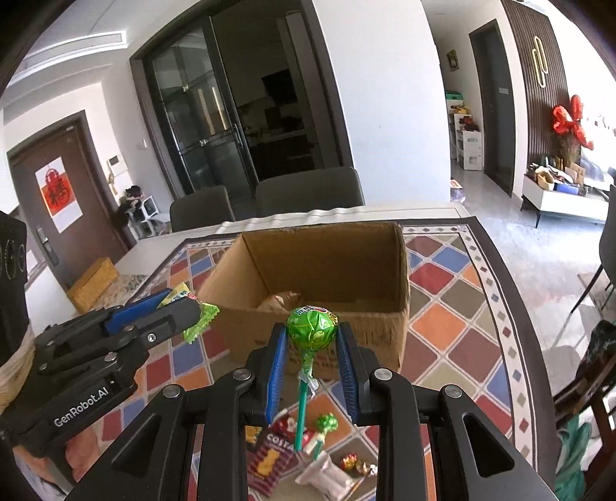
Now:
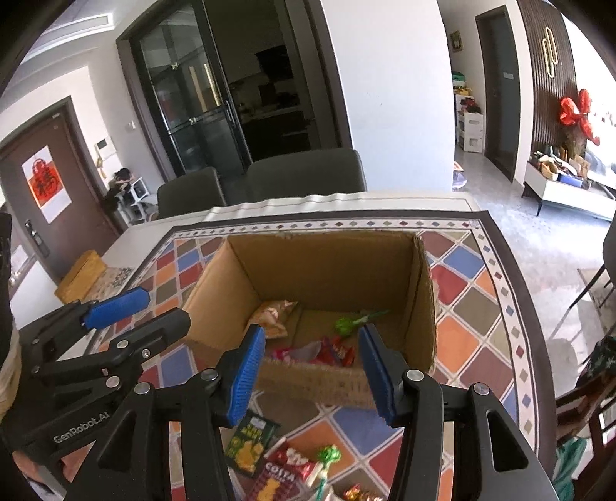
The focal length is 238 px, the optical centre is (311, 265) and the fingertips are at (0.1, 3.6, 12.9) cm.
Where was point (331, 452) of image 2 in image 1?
[329, 418]
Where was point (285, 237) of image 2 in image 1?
[291, 231]
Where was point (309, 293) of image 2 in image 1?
[311, 285]
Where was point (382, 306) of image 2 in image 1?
[374, 295]
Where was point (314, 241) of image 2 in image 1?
[315, 234]
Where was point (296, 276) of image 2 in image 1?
[300, 267]
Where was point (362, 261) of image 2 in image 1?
[355, 251]
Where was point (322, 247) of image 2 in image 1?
[322, 240]
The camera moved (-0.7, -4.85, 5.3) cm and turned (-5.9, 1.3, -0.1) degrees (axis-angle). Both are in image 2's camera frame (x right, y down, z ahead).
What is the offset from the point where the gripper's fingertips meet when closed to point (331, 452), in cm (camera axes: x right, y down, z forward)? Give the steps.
Same point in image 1: (329, 418)
Lens distortion: too large to triangulate
Depth ~ 19.6 cm
Right of the camera ~ 2.2 cm
Down from the camera ~ 20.0 cm
Offset = (right, down, depth) - fingertips = (2.2, 20.0, 19.6) - (0.1, 3.6, 12.9) = (2.1, 16.4, 6.7) cm
Between the fingers? no
